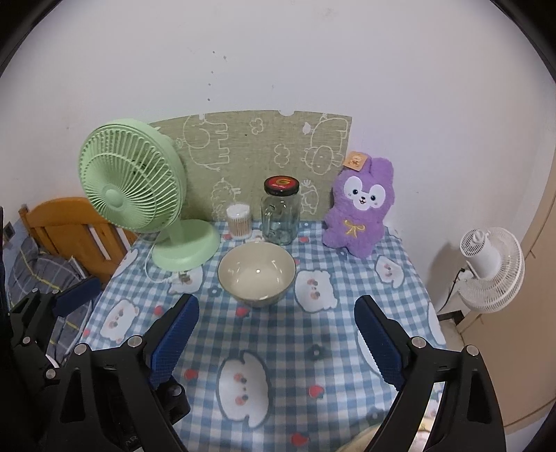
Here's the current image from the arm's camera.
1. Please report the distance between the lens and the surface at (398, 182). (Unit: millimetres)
468 millimetres
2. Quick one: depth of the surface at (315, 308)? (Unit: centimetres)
35.6 centimetres
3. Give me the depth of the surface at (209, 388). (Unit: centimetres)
24.3 centimetres
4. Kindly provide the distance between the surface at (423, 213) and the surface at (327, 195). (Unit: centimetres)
31.1 centimetres
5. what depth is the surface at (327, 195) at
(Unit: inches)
19.9 inches
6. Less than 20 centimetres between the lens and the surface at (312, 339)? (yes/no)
no
